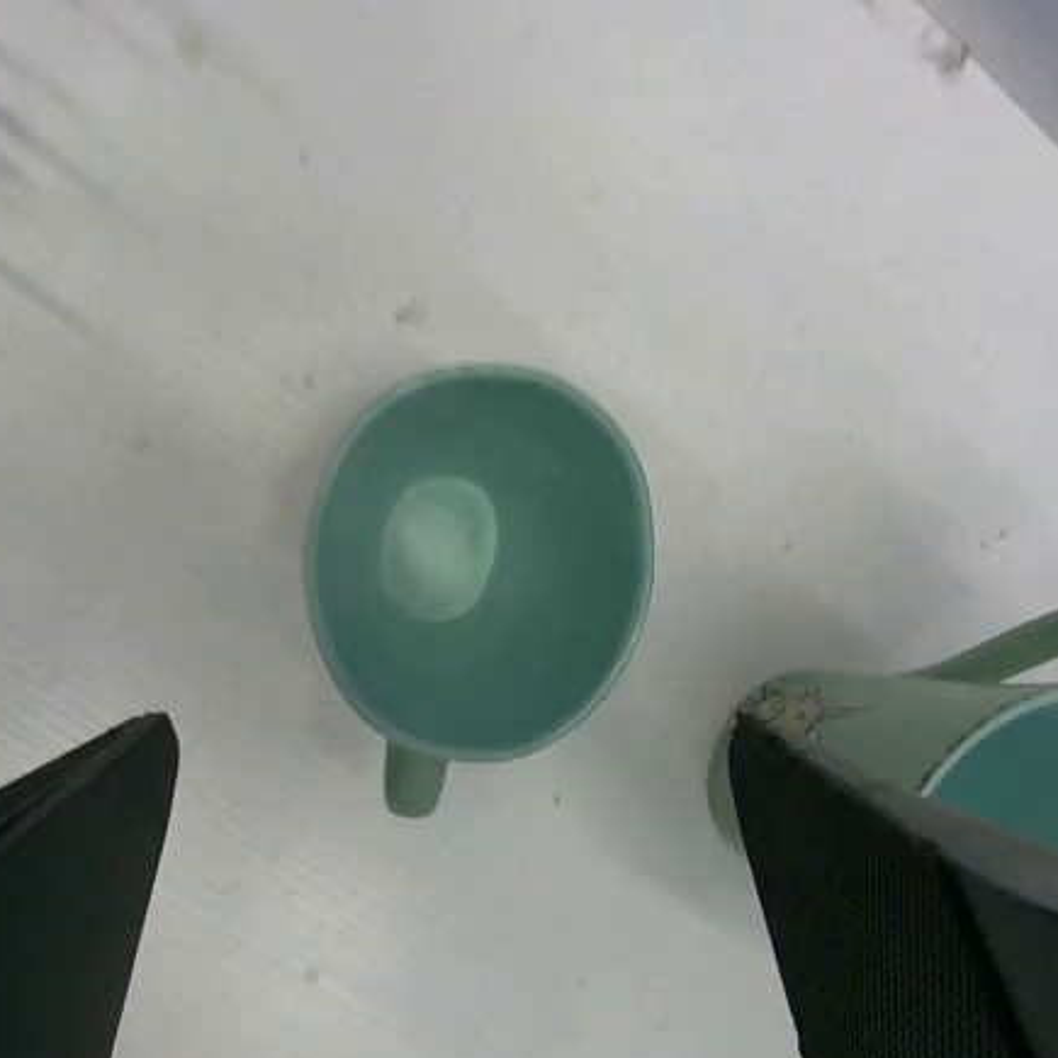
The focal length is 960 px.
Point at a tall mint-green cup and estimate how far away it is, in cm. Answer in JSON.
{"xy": [480, 521], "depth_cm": 27.9}
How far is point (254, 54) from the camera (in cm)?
25.3
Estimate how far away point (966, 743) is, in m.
0.217
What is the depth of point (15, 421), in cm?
25.1
